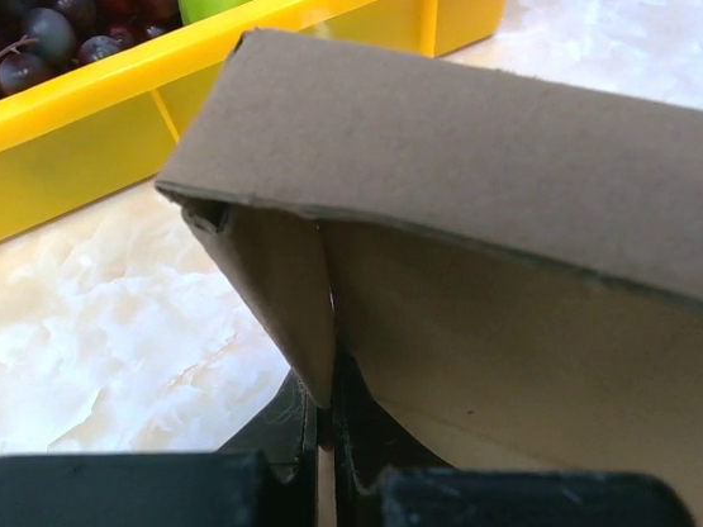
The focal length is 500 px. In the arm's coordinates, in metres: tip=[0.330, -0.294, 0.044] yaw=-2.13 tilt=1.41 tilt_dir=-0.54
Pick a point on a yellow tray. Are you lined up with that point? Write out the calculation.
Yellow tray: at (17, 164)
Going straight down, the gripper lands at: (328, 368)
Offset right in the image ≈ -0.121 m
Offset up in the image ≈ 0.084 m
Image right, in the arm's axes = (cos(yaw), sin(yaw)) = (cos(-2.13), sin(-2.13)) = (-0.531, -0.848)
Image up, in the arm's axes = (-sin(yaw), cos(yaw)) = (0.848, -0.531)
Move = offset right * image right + offset up * image up = -0.121 * (-0.531, -0.848) + 0.084 * (0.848, -0.531) = (0.135, 0.058) m
Goal = tip + move = (0.330, -0.294) + (0.135, 0.058) = (0.465, -0.236) m
Distance to move = sqrt(0.135^2 + 0.058^2) = 0.147 m
Lined up (within 0.02 m)? 0.147 >= 0.02, so no
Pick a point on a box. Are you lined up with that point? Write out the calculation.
Box: at (503, 237)
Going straight down, the gripper lands at: (328, 368)
Offset right in the image ≈ 0.029 m
Offset up in the image ≈ -0.029 m, ignoring height (the point only appears above the landing spot because of the viewpoint)
Image right, in the arm's axes = (cos(yaw), sin(yaw)) = (cos(-2.13), sin(-2.13)) = (-0.531, -0.848)
Image up, in the arm's axes = (-sin(yaw), cos(yaw)) = (0.848, -0.531)
Move = offset right * image right + offset up * image up = 0.029 * (-0.531, -0.848) + (-0.029) * (0.848, -0.531) = (-0.040, -0.009) m
Goal = tip + move = (0.330, -0.294) + (-0.040, -0.009) = (0.290, -0.303) m
Distance to move = sqrt((-0.040)^2 + (-0.009)^2) = 0.041 m
Lined up (within 0.02 m)? 0.041 >= 0.02, so no
